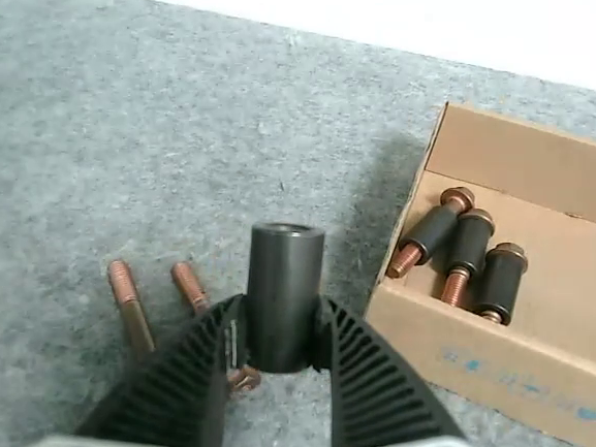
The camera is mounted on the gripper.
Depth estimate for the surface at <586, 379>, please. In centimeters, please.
Roughly 16.2 centimeters
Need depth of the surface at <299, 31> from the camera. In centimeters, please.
Roughly 43.3 centimeters
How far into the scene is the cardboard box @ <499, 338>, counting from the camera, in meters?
Roughly 0.166 meters
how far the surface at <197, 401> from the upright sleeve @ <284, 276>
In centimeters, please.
Roughly 4.0 centimeters
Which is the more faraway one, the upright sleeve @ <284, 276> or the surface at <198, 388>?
The upright sleeve @ <284, 276>
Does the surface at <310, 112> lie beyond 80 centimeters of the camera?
Nope
